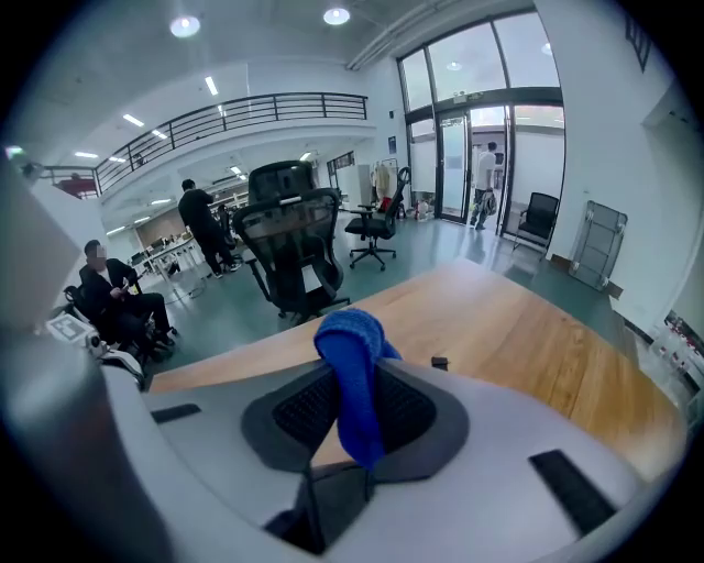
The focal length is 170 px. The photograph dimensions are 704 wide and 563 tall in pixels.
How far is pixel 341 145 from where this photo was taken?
4.83m

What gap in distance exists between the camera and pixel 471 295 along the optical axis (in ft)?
1.23

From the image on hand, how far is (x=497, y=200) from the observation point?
2457 mm

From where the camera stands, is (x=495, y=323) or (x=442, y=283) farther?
(x=442, y=283)

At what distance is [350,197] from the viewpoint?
5400 mm

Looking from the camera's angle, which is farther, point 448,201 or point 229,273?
point 448,201

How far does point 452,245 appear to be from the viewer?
8.049 feet

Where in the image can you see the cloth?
(353, 357)

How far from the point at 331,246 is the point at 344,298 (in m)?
0.65

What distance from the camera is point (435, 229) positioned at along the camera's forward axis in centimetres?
316.0

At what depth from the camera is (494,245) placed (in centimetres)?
233.1

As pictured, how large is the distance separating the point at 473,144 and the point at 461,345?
13.555 feet

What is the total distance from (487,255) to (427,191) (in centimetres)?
257.9

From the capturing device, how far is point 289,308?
3.130 ft

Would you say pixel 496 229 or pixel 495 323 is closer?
pixel 495 323

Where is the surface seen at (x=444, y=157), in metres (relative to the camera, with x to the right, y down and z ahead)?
(2.101, -2.720, 3.050)

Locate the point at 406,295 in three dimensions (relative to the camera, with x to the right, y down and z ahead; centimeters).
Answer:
(13.6, 5.0, 41.4)

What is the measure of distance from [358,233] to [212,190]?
5571 millimetres
